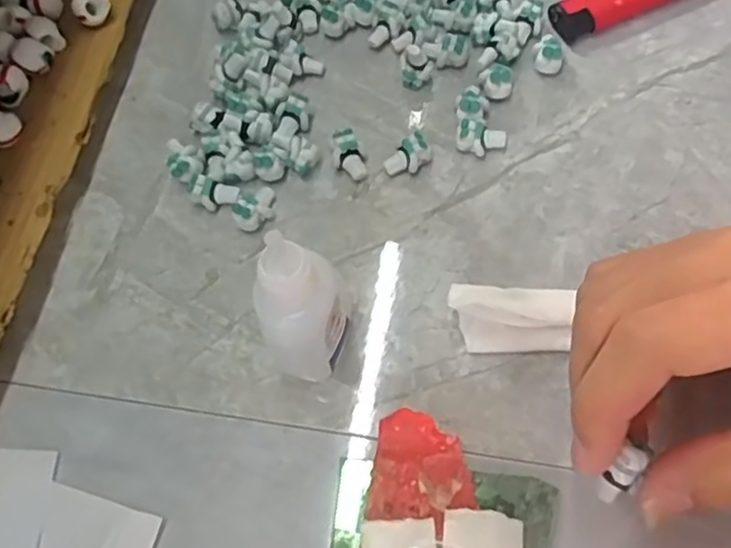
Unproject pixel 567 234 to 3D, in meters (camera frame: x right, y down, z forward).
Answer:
(0.075, -0.015, 0.245)

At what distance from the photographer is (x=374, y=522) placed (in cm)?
20.6

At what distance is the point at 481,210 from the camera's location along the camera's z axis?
25.2cm

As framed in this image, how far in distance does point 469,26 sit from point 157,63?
0.455 feet

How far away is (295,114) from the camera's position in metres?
0.267

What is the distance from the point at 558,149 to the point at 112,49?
192 mm

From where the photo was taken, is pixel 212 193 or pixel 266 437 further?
pixel 212 193

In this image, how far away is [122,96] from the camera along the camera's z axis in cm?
29.0

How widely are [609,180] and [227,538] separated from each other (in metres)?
0.185

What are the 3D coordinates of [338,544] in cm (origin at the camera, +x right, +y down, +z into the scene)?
(-0.8, 8.4, 20.9)

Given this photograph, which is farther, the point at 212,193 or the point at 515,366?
the point at 212,193

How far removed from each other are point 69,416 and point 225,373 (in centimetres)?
5.5

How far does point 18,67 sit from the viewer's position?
10.69 inches

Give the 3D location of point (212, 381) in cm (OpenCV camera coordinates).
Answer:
(-5.3, 3.7, 23.4)

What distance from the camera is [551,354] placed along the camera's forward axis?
22.7 centimetres

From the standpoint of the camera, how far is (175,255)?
256mm

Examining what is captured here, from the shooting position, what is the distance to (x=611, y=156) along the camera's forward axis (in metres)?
0.256

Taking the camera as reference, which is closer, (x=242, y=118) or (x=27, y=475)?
(x=27, y=475)

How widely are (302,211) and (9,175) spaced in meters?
0.114

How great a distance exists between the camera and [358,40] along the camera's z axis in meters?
0.290

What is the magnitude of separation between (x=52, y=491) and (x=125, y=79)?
173mm
